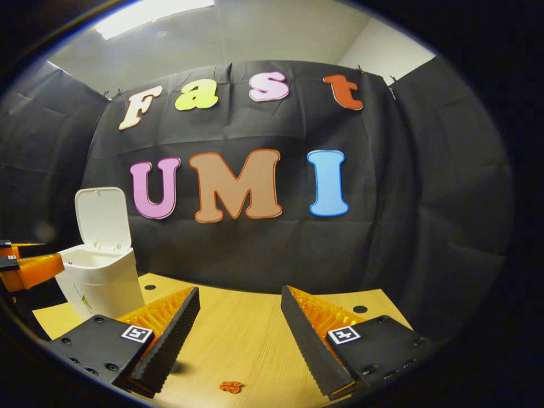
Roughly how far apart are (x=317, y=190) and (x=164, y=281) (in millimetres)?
775

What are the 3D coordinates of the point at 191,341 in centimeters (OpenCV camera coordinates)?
(-18.3, 39.1, 31.2)

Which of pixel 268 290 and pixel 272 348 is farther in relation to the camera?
pixel 268 290

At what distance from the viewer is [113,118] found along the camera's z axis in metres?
0.72

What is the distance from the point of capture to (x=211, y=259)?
2.256 feet

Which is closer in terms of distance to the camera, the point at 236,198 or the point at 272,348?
the point at 272,348

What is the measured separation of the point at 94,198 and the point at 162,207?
0.38 meters

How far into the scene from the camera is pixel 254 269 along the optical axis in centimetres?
67.9

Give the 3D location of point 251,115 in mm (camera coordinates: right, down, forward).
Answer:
(-69, -426, 712)

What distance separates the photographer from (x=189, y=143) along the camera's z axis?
697 mm

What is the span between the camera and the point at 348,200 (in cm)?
66.6

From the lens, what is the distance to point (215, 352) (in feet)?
0.93

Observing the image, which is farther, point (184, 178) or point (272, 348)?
point (184, 178)

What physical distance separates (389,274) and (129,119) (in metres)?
1.57

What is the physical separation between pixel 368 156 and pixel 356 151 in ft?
0.19

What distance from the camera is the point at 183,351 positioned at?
0.869 ft

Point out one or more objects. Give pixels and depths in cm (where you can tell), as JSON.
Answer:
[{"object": "small orange crumpled scrap", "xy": [230, 387]}, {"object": "wooden table", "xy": [244, 340], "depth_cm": 34.8}, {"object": "bin", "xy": [100, 283], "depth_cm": 19.4}]

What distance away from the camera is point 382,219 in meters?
0.66
